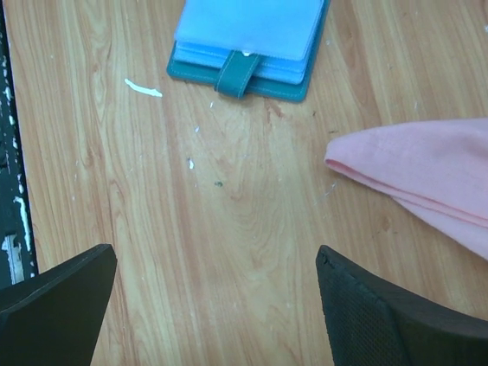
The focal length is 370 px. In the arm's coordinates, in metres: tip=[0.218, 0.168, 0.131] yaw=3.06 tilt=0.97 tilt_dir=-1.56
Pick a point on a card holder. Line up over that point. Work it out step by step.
Card holder: at (268, 75)
Going straight down, the gripper lands at: (240, 248)
Error right in the picture ≈ 0.021 m
Error up in the picture ≈ 0.118 m
Picture right, in the arm's axes = (cos(yaw), sin(yaw)) = (cos(3.06), sin(3.06)) = (-0.997, 0.082)
Picture up, in the arm's axes = (-sin(yaw), cos(yaw)) = (-0.082, -0.997)
Move = error right * picture right + error up * picture up = 0.021 * (-0.997, 0.082) + 0.118 * (-0.082, -0.997) = (-0.031, -0.116) m
Target = tip + move = (0.218, 0.168) + (-0.031, -0.116) = (0.187, 0.052) m
Distance to move = sqrt((-0.031)^2 + (-0.116)^2) = 0.120 m
Lined up to begin with (within 0.02 m)? 0.120 >= 0.02, so no
